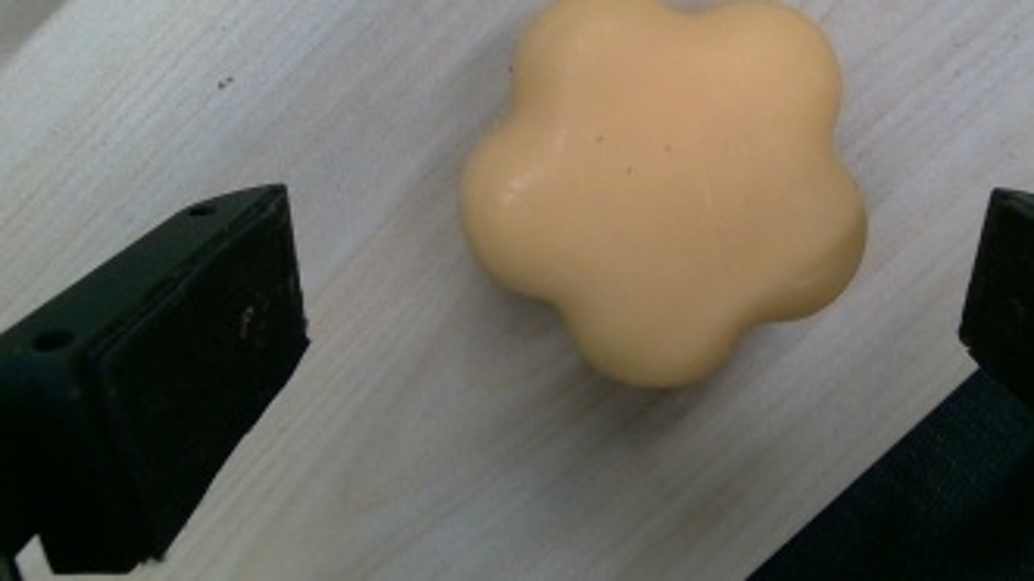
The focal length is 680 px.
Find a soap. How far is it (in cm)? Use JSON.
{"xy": [663, 179], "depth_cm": 9.9}
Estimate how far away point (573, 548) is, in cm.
14.1
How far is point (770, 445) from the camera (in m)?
0.140
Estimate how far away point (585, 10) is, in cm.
10.1
